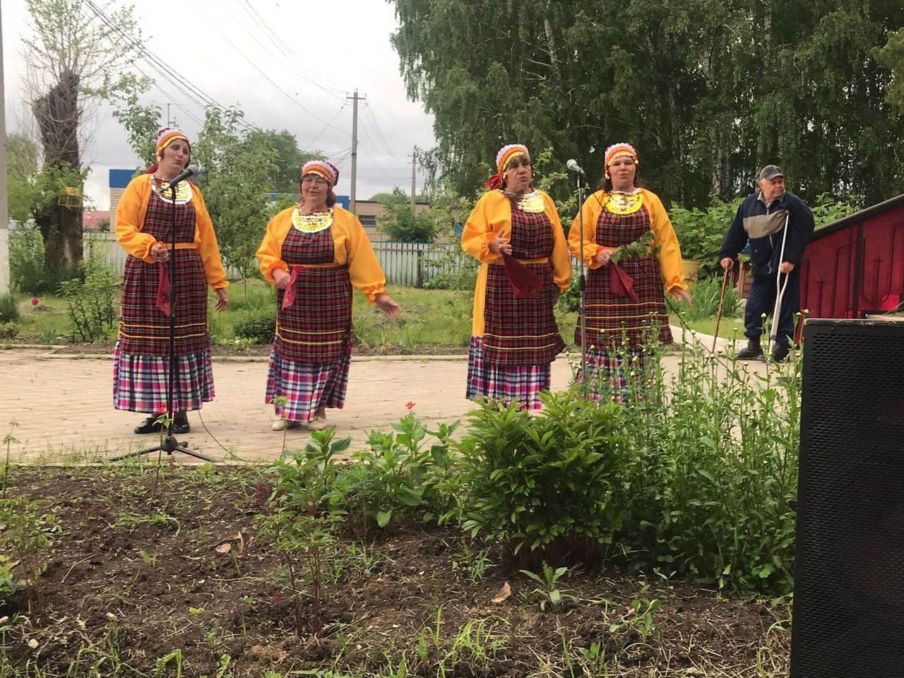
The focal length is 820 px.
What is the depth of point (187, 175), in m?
3.998
